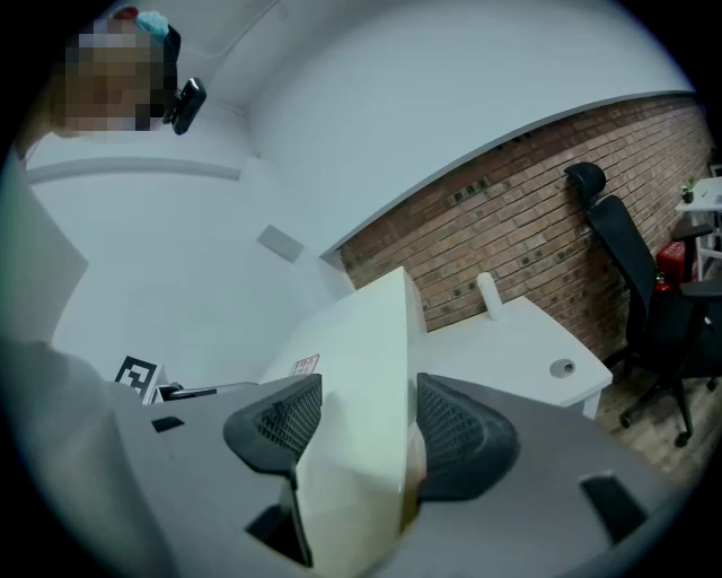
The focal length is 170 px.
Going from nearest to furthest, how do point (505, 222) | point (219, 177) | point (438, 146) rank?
point (438, 146), point (505, 222), point (219, 177)

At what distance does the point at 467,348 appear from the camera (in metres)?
0.624

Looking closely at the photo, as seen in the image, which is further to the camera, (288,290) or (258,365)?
(288,290)

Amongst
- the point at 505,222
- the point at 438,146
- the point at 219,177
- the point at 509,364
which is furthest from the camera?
the point at 219,177

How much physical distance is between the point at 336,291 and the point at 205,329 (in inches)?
26.52

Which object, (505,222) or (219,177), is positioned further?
(219,177)

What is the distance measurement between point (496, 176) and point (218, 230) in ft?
4.729

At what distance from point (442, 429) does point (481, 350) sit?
0.667 metres

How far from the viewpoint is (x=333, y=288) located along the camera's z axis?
0.985 metres

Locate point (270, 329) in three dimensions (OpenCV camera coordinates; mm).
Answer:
(-431, 191, 726)

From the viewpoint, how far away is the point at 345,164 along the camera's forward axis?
78.2cm

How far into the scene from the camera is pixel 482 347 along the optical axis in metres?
0.574

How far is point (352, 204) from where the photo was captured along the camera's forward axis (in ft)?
2.699

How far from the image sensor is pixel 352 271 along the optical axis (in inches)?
43.41

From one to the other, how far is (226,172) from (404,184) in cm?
115.3

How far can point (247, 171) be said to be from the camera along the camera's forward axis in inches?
36.36

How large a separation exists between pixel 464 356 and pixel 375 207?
76.9 cm

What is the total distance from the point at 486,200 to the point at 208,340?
1.373 metres

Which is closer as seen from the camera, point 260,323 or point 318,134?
point 260,323

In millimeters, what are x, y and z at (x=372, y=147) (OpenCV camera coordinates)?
(50, -697, 702)

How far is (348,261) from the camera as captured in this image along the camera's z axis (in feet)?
3.613

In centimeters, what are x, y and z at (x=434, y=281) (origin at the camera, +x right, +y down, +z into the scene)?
(39.1, -3.5, 88.3)

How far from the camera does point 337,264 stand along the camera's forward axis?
1094mm
